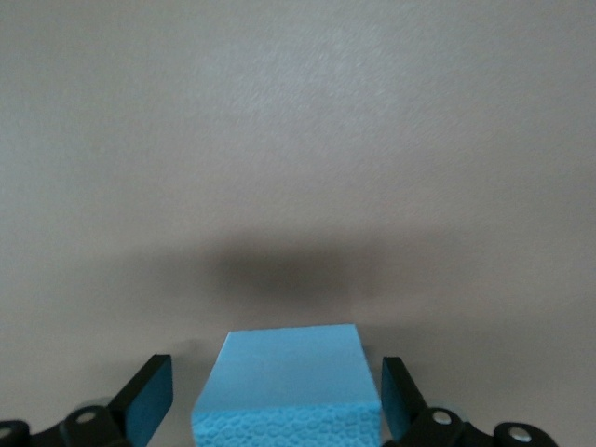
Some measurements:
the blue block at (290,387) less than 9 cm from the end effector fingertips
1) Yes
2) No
1
